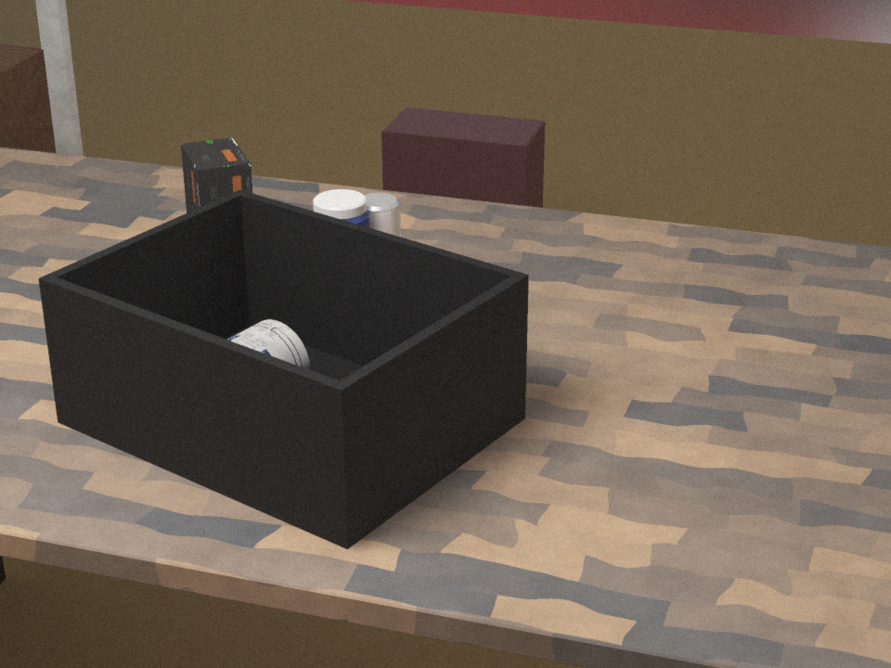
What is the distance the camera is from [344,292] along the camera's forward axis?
1737mm

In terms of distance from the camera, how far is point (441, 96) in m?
5.330

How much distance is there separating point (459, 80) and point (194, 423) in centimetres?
410.2

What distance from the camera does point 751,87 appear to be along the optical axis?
540.3cm

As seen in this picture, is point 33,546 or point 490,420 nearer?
point 33,546

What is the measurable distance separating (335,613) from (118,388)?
0.350 metres

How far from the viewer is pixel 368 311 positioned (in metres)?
1.726

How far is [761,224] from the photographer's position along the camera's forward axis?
4.321 meters

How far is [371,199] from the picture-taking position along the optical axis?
1.862 m

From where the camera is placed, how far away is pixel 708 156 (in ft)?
15.746

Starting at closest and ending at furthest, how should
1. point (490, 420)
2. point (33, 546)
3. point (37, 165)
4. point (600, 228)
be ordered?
1. point (33, 546)
2. point (490, 420)
3. point (600, 228)
4. point (37, 165)

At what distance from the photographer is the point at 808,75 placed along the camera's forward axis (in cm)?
552.4

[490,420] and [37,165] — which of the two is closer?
[490,420]

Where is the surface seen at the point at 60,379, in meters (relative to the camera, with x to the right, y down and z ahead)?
(-0.403, 0.048, 1.624)

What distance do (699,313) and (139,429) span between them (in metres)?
0.706

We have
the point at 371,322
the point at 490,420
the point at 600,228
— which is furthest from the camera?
the point at 600,228

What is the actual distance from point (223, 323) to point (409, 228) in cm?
39.6

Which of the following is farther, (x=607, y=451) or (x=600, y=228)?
(x=600, y=228)

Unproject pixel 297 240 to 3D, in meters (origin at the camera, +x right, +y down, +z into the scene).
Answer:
(-0.167, -0.105, 1.752)

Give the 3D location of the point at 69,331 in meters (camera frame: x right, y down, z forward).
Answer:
(-0.384, -0.002, 1.583)

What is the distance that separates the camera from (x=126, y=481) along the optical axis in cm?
155.3

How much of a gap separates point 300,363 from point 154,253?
0.670 ft

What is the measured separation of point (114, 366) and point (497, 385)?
0.387 meters
